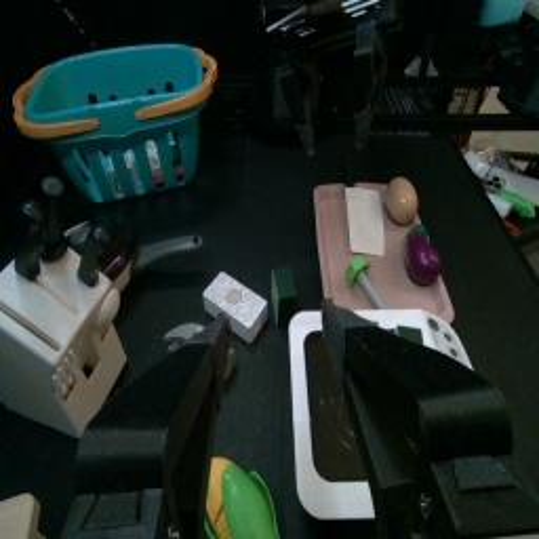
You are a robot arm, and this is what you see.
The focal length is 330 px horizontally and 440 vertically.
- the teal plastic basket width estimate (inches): 8
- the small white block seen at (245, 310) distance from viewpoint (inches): 14
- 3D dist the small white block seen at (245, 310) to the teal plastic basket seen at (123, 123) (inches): 10
